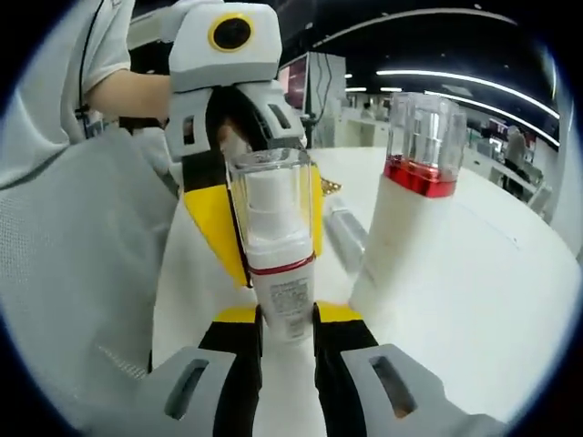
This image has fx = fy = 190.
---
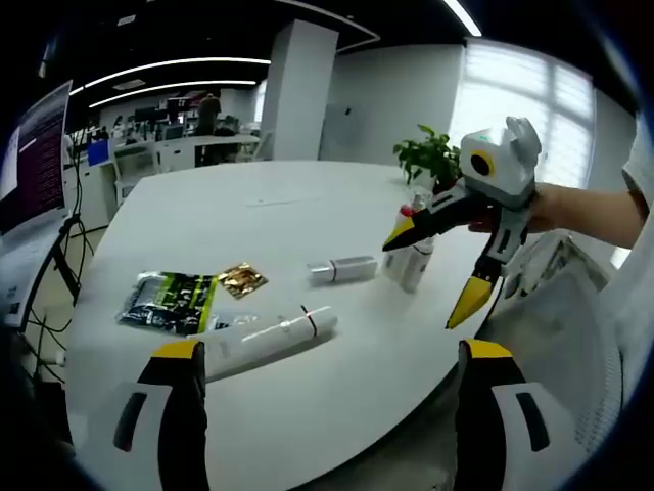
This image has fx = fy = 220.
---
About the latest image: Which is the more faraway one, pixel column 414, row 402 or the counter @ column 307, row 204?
The counter @ column 307, row 204
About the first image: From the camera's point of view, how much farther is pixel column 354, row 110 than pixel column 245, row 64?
314.9 centimetres
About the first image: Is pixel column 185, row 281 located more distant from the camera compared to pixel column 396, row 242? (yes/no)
Yes
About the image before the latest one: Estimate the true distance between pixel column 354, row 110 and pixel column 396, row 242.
403.5 centimetres
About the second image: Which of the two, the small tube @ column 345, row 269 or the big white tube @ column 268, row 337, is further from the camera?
The small tube
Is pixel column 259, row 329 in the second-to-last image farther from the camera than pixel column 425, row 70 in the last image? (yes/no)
No
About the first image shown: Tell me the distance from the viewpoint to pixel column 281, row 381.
10.2 centimetres
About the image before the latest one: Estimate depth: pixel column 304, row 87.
56.0 centimetres
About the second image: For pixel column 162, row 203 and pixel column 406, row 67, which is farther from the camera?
Pixel column 406, row 67
